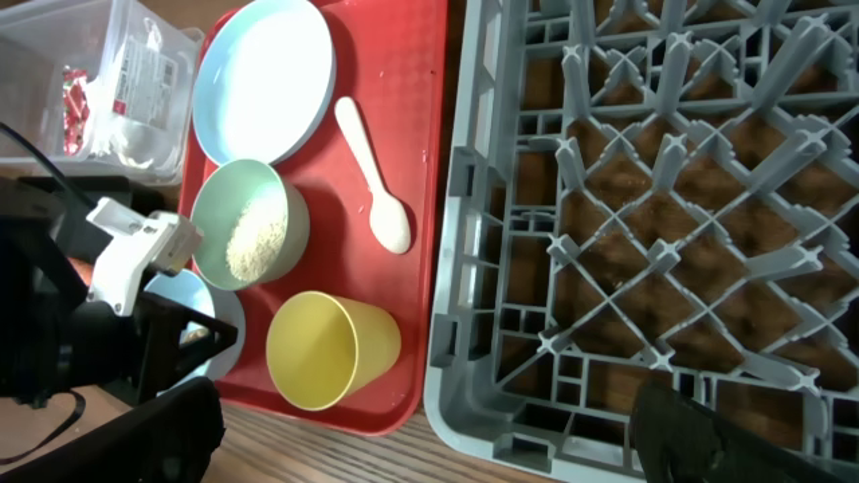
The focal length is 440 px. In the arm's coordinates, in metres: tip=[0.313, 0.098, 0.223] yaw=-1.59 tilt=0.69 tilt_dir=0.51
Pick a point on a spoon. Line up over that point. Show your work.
Spoon: pixel (389, 222)
Spot straight below the gripper: (547, 341)
Gap right in the picture: about -0.127 m
Gap up in the picture: about 0.092 m
Picture right, in the arm's axes = (cos(yaw), sin(yaw)) = (cos(-1.59), sin(-1.59)) = (-0.019, -1.000)
Picture up, in the arm's axes = (-sin(yaw), cos(yaw)) = (1.000, -0.019)
Move = gap right * picture right + gap up * picture up = -0.127 * (-0.019, -1.000) + 0.092 * (1.000, -0.019) = (0.094, 0.125) m
Goal = tip + move = (0.313, 0.098) + (0.094, 0.125) = (0.407, 0.223) m
Length of the move = sqrt(0.094^2 + 0.125^2) = 0.156 m
Already lined up (within 0.02 m)? 0.156 >= 0.02, so no
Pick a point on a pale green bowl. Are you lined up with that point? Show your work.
Pale green bowl: pixel (246, 180)
Spot straight below the gripper: (547, 341)
Gap right in the picture: about -0.270 m
Gap up in the picture: about 0.138 m
Picture right, in the arm's axes = (cos(yaw), sin(yaw)) = (cos(-1.59), sin(-1.59)) = (-0.019, -1.000)
Picture up, in the arm's axes = (-sin(yaw), cos(yaw)) = (1.000, -0.019)
Move = gap right * picture right + gap up * picture up = -0.270 * (-0.019, -1.000) + 0.138 * (1.000, -0.019) = (0.143, 0.267) m
Goal = tip + move = (0.313, 0.098) + (0.143, 0.267) = (0.456, 0.365) m
Length of the move = sqrt(0.143^2 + 0.267^2) = 0.303 m
Lined up (within 0.02 m)? 0.303 >= 0.02, so no
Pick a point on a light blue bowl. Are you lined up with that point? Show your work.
Light blue bowl: pixel (263, 86)
Spot straight below the gripper: (547, 341)
Gap right in the picture: about -0.282 m
Gap up in the picture: about 0.247 m
Picture right, in the arm's axes = (cos(yaw), sin(yaw)) = (cos(-1.59), sin(-1.59)) = (-0.019, -1.000)
Picture up, in the arm's axes = (-sin(yaw), cos(yaw)) = (1.000, -0.019)
Move = gap right * picture right + gap up * picture up = -0.282 * (-0.019, -1.000) + 0.247 * (1.000, -0.019) = (0.252, 0.277) m
Goal = tip + move = (0.313, 0.098) + (0.252, 0.277) = (0.565, 0.375) m
Length of the move = sqrt(0.252^2 + 0.277^2) = 0.374 m
Lined up (within 0.02 m)? 0.374 >= 0.02, so no
